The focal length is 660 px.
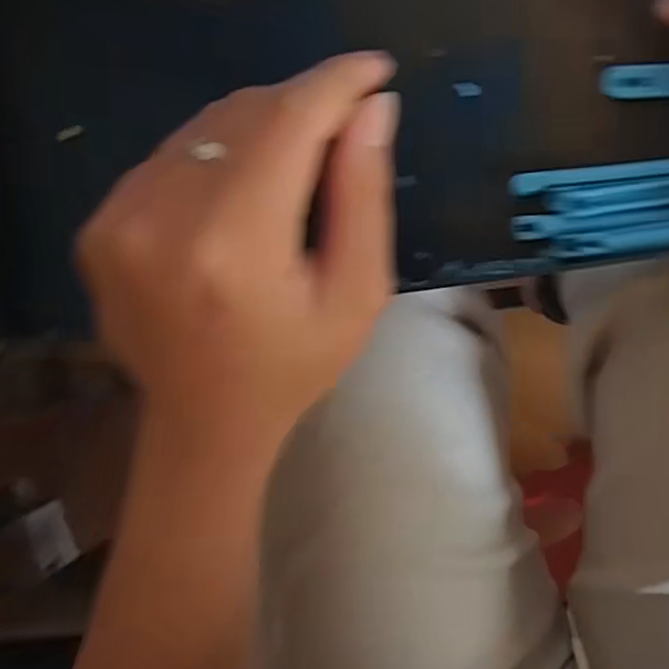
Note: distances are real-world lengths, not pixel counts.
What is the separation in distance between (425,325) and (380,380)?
0.113 feet

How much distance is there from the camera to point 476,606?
354mm

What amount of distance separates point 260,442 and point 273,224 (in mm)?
72

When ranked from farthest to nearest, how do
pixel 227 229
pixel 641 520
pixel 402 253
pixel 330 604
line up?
pixel 330 604 > pixel 641 520 > pixel 402 253 > pixel 227 229

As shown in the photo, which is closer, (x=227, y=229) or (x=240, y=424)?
(x=227, y=229)

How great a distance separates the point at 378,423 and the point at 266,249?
17.7 cm

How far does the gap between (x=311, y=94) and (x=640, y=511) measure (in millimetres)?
250

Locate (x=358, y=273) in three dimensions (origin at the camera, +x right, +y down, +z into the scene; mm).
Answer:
(8, -18, 188)

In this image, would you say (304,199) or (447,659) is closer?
(304,199)

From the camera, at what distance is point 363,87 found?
0.175 meters

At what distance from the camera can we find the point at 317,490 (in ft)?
1.068

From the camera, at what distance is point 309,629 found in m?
0.353

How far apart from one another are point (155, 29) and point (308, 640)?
0.953ft

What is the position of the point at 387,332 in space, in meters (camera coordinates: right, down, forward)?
(0.027, -0.002, 0.317)

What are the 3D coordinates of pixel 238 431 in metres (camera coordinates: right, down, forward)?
(-0.025, 0.026, 0.199)

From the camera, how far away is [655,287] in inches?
10.40

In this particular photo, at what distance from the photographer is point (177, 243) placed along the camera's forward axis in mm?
162

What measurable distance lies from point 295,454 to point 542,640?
20.2 centimetres

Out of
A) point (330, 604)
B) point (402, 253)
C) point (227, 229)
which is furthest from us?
point (330, 604)

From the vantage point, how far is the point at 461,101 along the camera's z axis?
0.224m

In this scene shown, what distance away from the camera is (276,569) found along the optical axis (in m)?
0.338

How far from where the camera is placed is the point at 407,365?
32.4cm
